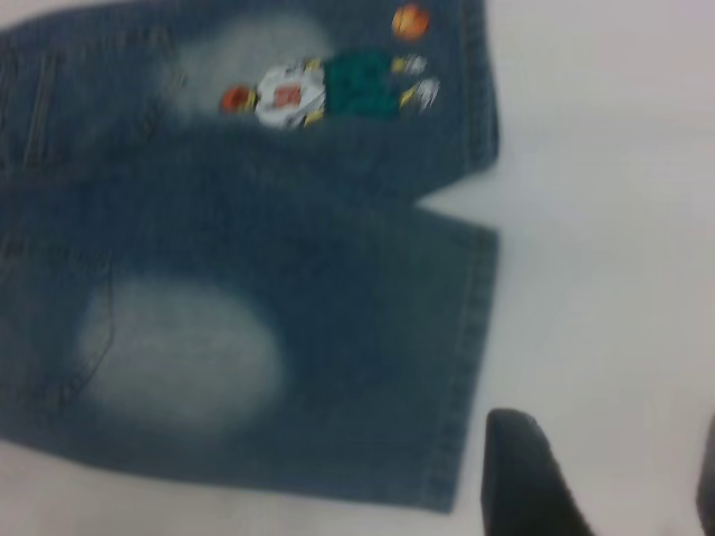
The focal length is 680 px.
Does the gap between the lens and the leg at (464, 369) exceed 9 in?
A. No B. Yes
B
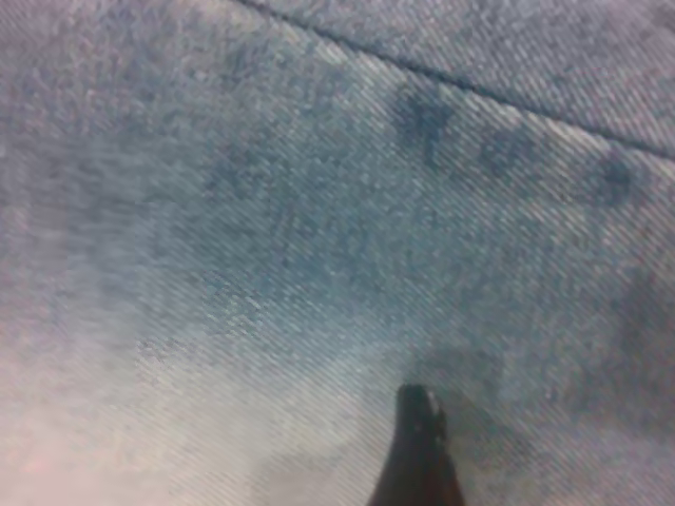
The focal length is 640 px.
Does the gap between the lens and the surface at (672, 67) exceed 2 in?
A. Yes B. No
A
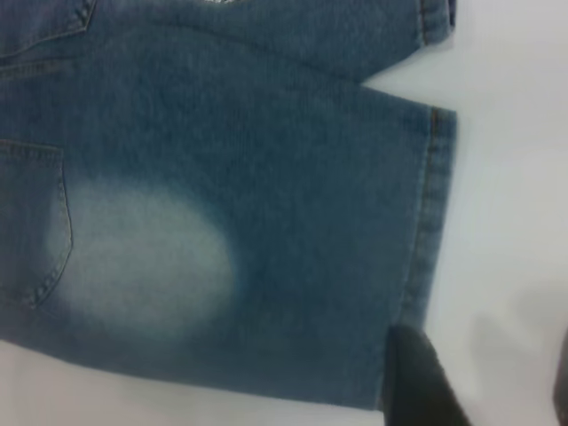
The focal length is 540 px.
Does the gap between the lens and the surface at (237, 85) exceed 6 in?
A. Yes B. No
A
